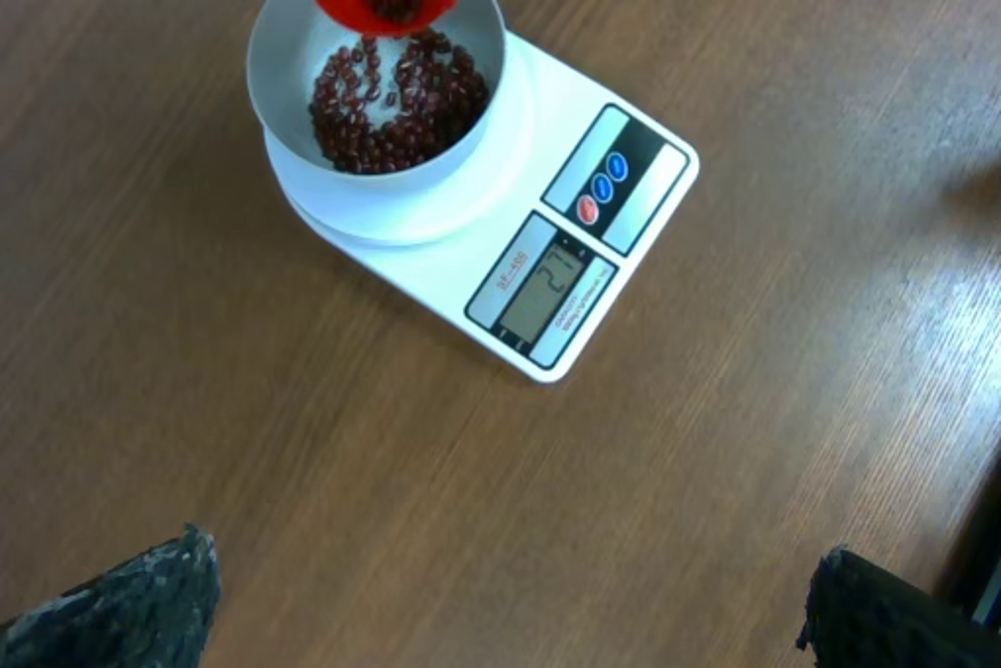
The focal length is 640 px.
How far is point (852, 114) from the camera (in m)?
0.361
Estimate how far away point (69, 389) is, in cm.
35.9
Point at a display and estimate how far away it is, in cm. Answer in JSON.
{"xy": [542, 295], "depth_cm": 33.5}
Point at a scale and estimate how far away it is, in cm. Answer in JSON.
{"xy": [511, 244], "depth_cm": 33.6}
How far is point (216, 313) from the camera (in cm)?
36.1
